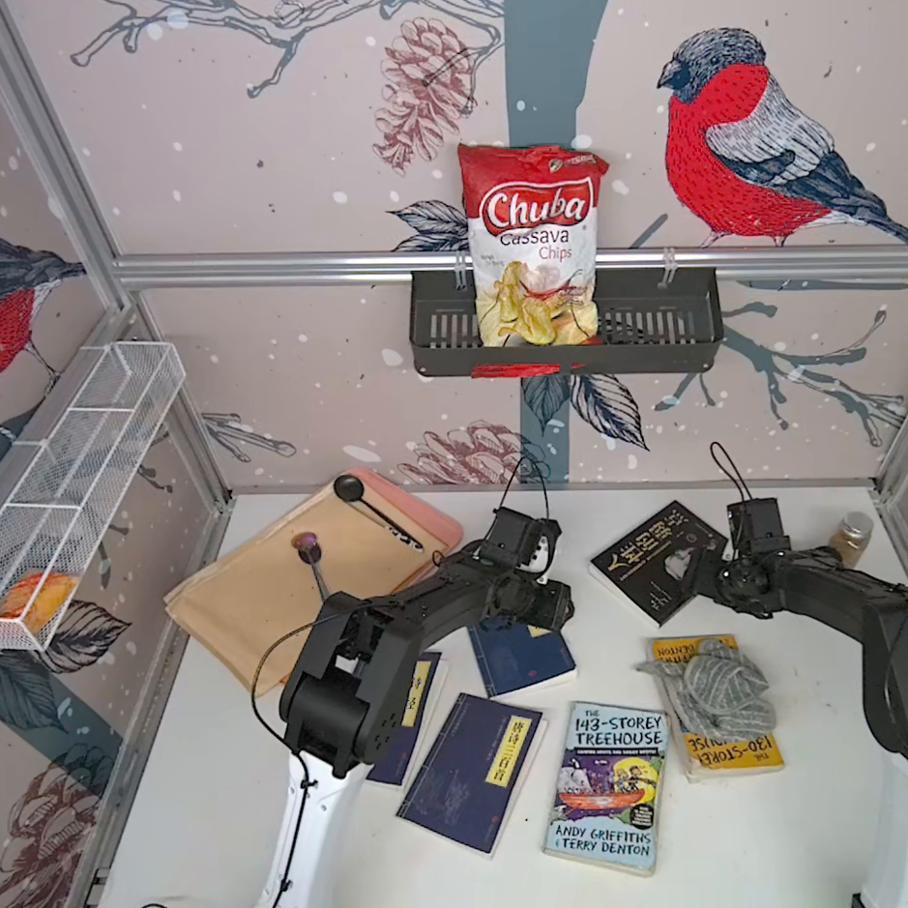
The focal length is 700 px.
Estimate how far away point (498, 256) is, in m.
0.852
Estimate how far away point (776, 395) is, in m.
1.176
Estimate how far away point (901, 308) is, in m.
1.047
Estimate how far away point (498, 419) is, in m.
1.193
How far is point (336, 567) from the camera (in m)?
1.119
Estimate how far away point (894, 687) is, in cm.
56.6
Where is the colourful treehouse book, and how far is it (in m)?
(610, 760), 0.889 m
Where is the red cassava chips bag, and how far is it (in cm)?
(533, 246), 83.3 cm
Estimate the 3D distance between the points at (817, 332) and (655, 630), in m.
0.528
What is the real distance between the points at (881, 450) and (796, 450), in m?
0.153
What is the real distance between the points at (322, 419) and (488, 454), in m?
0.288
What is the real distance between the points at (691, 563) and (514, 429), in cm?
40.4
